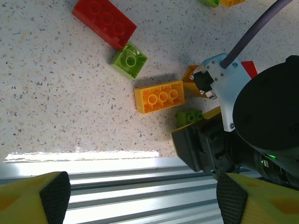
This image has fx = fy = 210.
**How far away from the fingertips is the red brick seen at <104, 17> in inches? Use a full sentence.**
Distance from the claw tips to the red brick seen at <104, 17> is estimated at 7.3 inches.

